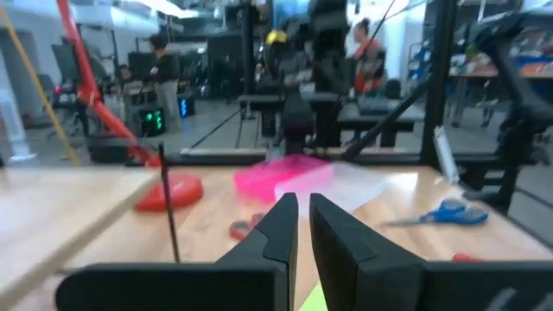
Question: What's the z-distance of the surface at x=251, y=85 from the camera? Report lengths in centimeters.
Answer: Approximately 123.4 centimeters.

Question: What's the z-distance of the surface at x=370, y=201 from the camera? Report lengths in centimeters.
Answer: Approximately 55.2 centimeters.

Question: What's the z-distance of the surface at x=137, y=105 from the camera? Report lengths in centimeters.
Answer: Approximately 470.8 centimeters.

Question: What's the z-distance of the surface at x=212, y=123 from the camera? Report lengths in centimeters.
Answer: Approximately 489.5 centimeters.

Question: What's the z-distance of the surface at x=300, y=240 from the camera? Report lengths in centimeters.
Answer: Approximately 43.0 centimeters.

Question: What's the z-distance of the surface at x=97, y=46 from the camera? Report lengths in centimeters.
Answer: Approximately 451.9 centimeters.

